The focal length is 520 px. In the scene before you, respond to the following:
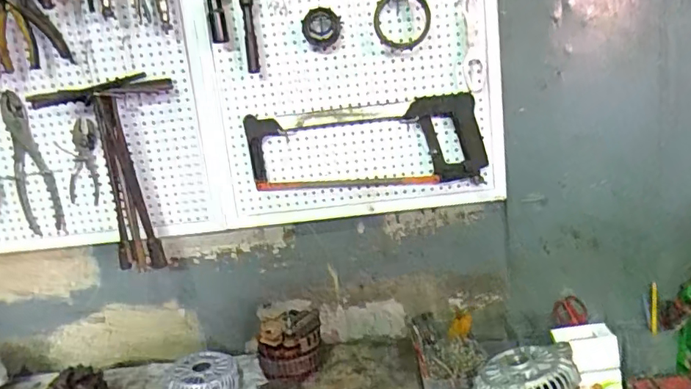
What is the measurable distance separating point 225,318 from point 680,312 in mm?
827

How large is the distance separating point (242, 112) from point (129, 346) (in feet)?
1.725

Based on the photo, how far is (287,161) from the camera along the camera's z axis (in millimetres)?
899

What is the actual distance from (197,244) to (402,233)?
0.383 m

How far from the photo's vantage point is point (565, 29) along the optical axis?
0.869 meters

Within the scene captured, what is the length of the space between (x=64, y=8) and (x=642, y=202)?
3.521 ft

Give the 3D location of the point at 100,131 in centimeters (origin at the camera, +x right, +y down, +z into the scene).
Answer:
(-41.3, -10.6, 87.9)

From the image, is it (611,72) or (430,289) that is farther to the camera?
(430,289)

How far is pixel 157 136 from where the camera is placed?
88.9cm

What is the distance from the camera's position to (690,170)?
0.912 metres

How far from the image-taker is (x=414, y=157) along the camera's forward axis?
89.6cm

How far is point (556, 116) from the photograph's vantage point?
0.905m

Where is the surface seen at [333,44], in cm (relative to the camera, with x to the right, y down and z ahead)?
(-1.9, -24.4, 83.7)

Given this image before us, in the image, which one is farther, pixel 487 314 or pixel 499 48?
pixel 487 314

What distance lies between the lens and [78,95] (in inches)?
34.08

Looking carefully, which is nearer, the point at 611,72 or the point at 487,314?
the point at 611,72

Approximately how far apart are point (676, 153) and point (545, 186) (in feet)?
0.774

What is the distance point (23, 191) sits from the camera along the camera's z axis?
0.926 m

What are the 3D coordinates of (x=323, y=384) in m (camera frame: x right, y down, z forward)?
(-0.036, 0.313, 0.850)

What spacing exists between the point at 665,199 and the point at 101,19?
1.031 m

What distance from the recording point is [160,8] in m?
0.837
